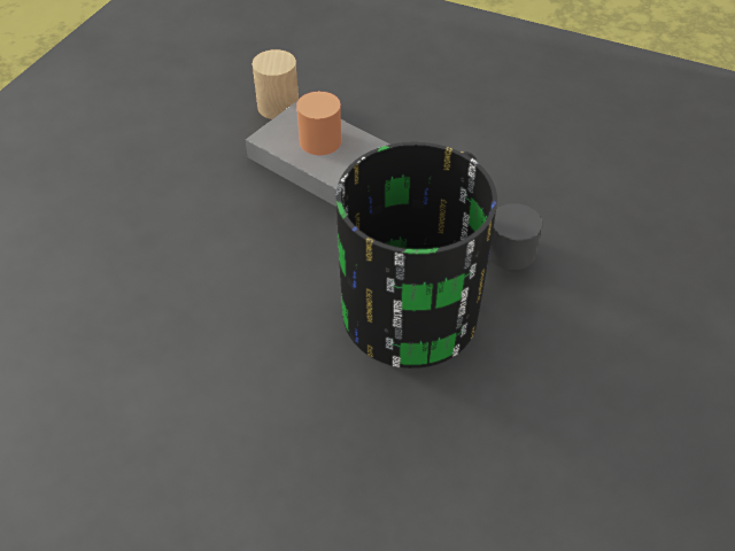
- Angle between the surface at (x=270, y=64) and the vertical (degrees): 90
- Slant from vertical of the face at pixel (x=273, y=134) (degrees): 90
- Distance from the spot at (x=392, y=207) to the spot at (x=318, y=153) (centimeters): 10.6
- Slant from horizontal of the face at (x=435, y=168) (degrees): 90
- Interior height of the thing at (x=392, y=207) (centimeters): 9.7
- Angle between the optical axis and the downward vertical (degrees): 41
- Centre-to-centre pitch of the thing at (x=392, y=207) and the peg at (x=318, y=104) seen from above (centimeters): 15.2
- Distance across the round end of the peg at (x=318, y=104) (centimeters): 2.9
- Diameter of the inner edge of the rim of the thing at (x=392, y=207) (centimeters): 7.9
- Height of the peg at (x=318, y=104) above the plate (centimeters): 3.2
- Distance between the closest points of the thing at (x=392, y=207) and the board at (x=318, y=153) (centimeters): 5.4
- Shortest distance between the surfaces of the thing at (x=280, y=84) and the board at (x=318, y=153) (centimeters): 0.6
